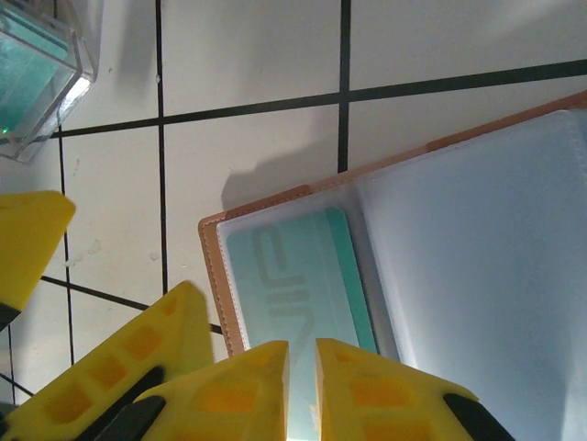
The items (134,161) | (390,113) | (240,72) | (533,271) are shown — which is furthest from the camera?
(134,161)

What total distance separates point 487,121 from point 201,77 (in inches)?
4.77

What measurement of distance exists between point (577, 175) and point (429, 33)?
6.0cm

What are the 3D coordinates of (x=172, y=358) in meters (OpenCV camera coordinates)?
(-0.035, 0.039, 0.106)

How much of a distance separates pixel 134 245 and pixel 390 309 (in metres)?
0.146

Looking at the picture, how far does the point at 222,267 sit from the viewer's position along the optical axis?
16.1 cm

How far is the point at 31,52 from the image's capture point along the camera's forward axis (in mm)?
193

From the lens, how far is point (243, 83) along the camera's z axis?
0.153 m

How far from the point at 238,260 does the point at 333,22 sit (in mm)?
96

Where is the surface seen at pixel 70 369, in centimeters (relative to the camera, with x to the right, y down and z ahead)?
(-6.4, 4.2, 10.3)

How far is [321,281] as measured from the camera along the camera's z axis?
0.425ft

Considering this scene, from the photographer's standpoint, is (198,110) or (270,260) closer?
(270,260)

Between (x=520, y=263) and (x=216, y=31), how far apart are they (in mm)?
148

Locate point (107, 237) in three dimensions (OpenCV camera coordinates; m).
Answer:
(-0.111, 0.008, 0.215)

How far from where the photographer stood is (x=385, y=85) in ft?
0.399

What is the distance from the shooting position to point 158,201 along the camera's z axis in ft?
0.615

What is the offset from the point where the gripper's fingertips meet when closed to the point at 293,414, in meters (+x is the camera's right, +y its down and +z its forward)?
(-0.002, 0.039, 0.046)

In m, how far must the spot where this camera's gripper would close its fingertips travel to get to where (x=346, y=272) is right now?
0.040

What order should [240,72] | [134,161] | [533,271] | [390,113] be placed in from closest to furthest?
[533,271] → [390,113] → [240,72] → [134,161]

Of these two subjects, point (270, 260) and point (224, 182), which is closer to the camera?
point (270, 260)

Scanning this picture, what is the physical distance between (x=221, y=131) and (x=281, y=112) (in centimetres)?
3.2

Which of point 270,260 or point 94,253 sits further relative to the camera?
point 94,253

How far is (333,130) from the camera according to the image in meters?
0.133

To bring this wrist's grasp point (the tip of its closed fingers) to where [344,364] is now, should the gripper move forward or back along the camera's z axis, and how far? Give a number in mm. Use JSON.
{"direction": "back", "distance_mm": 19}

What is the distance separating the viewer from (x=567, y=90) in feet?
0.316

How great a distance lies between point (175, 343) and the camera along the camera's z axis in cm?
11.0

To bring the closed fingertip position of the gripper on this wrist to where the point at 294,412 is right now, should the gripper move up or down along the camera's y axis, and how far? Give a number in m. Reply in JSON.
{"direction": "down", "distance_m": 0.038}
